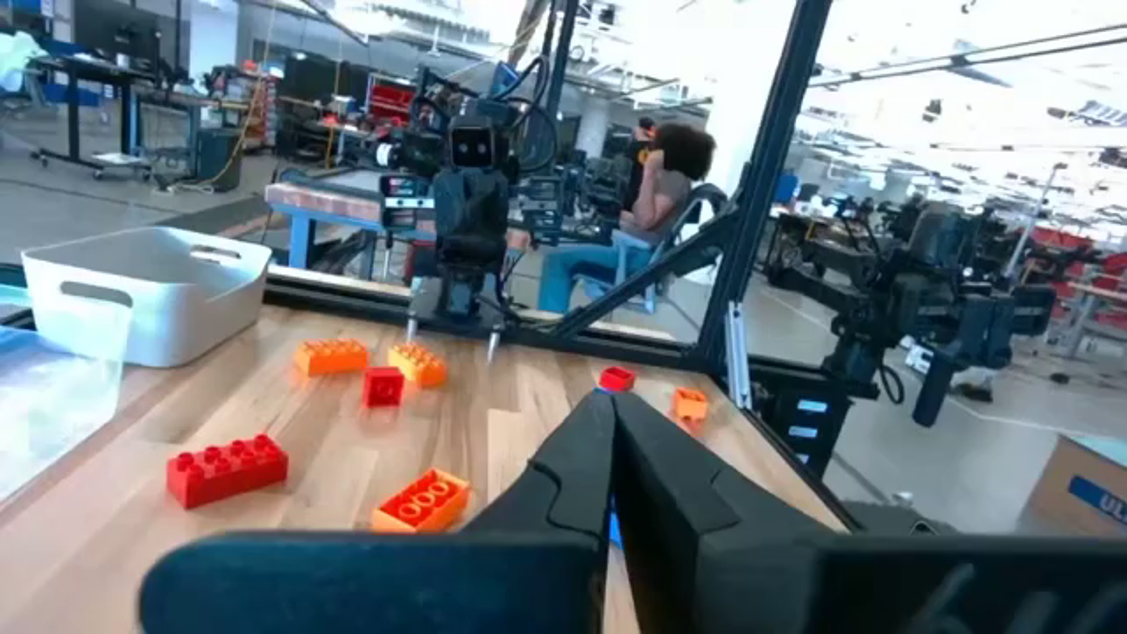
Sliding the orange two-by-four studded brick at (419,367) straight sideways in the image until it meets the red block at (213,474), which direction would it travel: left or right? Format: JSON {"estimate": "left"}
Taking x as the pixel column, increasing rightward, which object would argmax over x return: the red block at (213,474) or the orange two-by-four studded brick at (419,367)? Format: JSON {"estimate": "the orange two-by-four studded brick"}
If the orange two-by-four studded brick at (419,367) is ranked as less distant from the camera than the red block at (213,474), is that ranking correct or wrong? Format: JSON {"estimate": "wrong"}
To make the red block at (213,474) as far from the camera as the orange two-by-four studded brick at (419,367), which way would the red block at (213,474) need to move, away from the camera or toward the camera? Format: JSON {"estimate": "away from the camera"}
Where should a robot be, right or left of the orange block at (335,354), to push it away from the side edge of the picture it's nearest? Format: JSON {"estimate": "left"}
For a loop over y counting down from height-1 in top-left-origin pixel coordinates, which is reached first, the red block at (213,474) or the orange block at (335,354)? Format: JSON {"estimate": "the red block"}
